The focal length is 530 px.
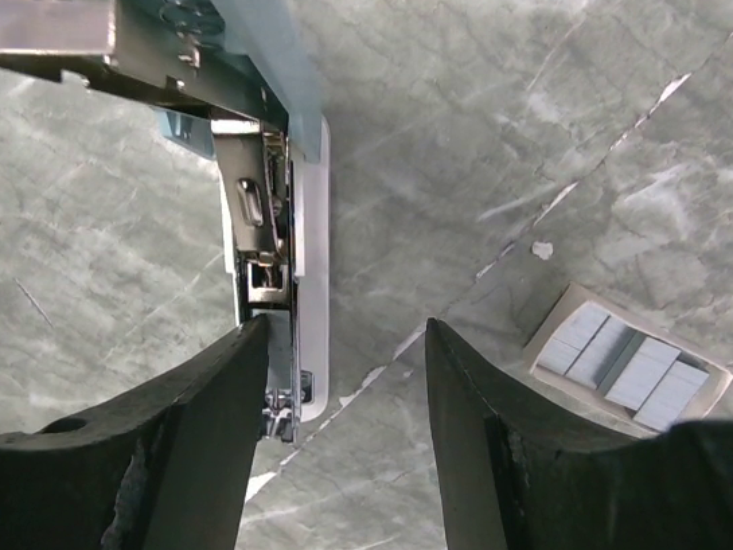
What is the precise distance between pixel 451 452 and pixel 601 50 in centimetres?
11.3

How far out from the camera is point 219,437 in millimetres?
100

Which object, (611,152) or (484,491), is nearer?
(484,491)

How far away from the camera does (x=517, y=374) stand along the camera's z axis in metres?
0.182

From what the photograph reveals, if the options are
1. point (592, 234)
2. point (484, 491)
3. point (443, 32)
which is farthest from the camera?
point (592, 234)

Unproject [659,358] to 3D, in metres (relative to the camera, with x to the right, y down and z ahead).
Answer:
(0.091, 0.026, 0.164)

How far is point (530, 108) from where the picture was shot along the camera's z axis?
14.8cm

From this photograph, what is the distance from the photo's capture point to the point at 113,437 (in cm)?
6.3

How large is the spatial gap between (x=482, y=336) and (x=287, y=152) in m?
0.093

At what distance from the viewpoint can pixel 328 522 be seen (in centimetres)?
21.2

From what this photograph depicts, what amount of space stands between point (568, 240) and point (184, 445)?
127 millimetres

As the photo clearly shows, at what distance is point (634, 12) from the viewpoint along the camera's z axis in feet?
0.452

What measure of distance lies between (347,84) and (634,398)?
0.433ft

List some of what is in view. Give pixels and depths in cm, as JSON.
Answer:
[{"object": "opened stapler", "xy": [276, 199], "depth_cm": 12.5}, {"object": "worktop", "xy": [530, 105], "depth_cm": 14.8}]

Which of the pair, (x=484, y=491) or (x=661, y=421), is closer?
(x=484, y=491)

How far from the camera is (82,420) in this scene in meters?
0.077

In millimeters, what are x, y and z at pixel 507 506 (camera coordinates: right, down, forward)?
(17, 27, 63)

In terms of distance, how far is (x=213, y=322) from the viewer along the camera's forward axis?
17.9 centimetres
